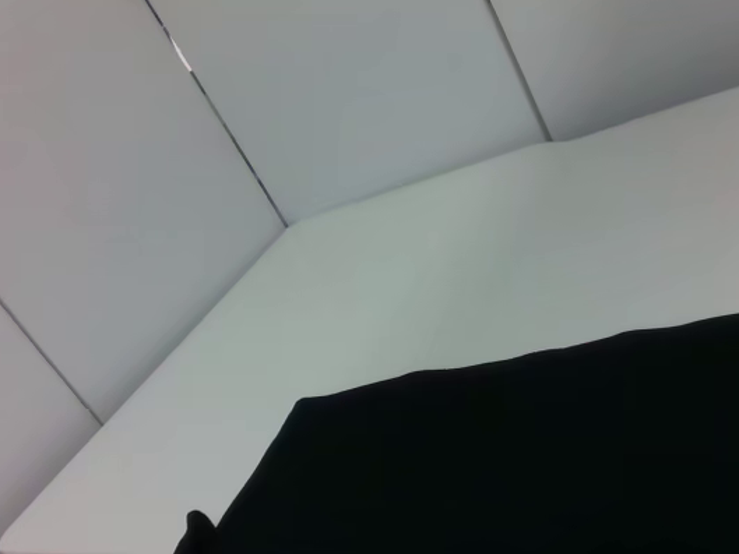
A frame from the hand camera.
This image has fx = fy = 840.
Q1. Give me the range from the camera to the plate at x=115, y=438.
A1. This image doesn't seem to have a plate in it.

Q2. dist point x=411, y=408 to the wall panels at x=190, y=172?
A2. Just about 56.8 cm.

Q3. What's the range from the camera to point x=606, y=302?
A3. The depth is 60.8 cm.

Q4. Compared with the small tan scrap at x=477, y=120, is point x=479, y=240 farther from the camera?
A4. I'd need a view that shows the small tan scrap, and this one doesn't.

